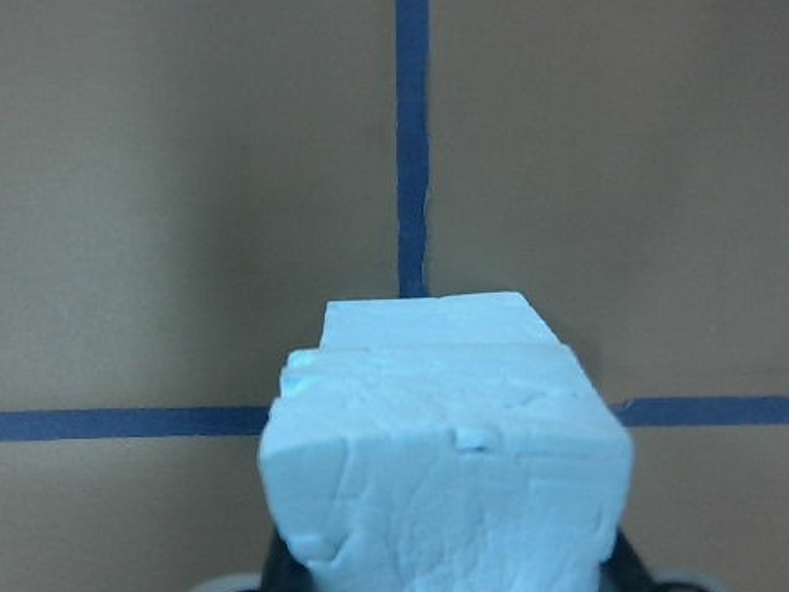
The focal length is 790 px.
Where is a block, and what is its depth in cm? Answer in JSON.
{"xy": [446, 461], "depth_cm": 14.0}
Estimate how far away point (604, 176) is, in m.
0.242
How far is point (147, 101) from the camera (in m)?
0.239
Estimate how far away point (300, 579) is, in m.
0.125
